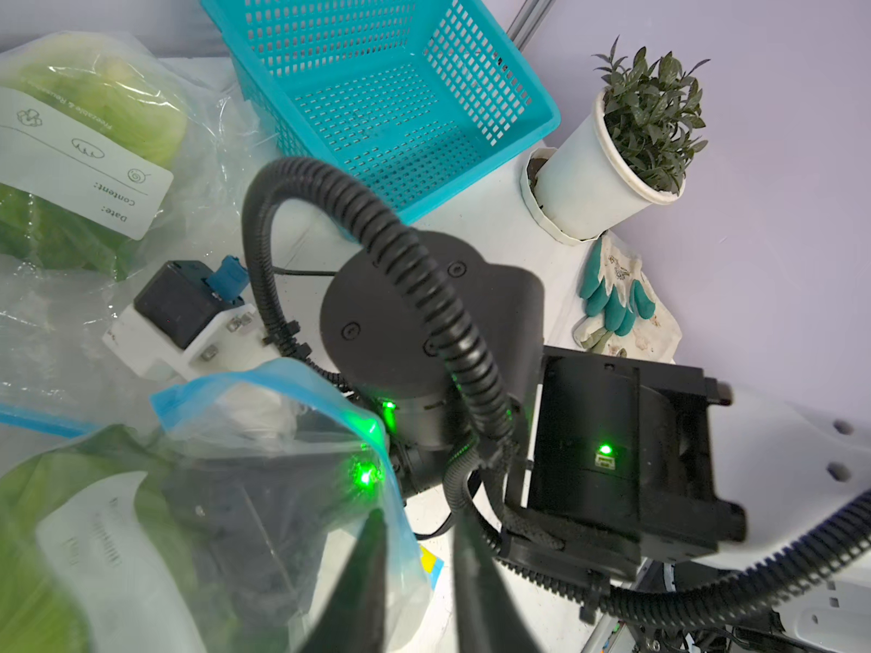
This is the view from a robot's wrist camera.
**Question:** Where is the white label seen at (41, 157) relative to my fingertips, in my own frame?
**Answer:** left: 23 cm / up: 7 cm / forward: 18 cm

